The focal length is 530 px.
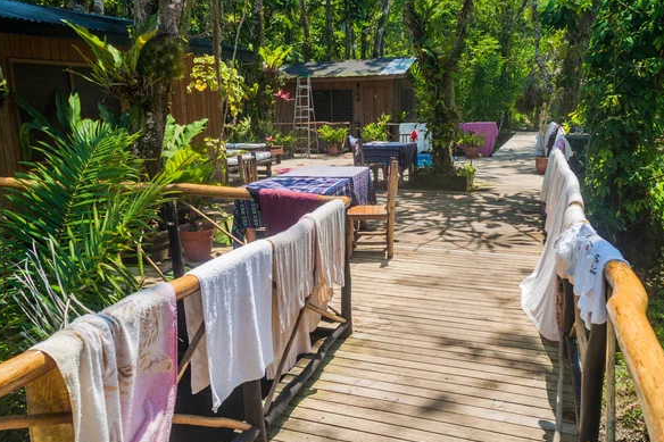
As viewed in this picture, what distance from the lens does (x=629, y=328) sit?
1.57 meters

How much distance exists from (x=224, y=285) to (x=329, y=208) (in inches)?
54.4

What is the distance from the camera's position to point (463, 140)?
37.3 feet

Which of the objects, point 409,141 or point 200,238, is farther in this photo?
point 409,141

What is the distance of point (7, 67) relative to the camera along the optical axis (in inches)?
279

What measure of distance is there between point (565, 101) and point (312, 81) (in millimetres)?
9491

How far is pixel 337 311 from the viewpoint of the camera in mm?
4982

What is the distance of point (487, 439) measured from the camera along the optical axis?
311cm

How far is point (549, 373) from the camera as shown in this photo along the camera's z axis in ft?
12.8

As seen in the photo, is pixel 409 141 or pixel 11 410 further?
pixel 409 141

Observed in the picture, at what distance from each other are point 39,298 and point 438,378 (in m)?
2.65

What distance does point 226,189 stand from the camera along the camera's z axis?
14.4 ft

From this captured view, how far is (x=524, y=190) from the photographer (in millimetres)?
11339

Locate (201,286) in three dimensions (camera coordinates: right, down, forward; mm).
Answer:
(-577, 292, 2357)

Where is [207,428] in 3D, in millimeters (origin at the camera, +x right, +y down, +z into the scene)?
(-729, 1218, 3114)

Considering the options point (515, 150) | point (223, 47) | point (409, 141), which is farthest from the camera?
point (515, 150)

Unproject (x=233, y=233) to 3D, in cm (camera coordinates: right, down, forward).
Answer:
(-115, 15, 625)

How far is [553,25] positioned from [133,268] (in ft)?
29.1

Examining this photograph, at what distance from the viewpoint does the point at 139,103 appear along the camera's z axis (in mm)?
6722

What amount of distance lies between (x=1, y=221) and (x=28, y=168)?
17.6 feet

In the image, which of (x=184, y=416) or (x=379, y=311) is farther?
(x=379, y=311)

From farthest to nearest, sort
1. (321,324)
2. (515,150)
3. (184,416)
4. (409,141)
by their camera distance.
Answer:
(515,150) > (409,141) > (321,324) > (184,416)

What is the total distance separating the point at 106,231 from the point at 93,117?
6322 mm
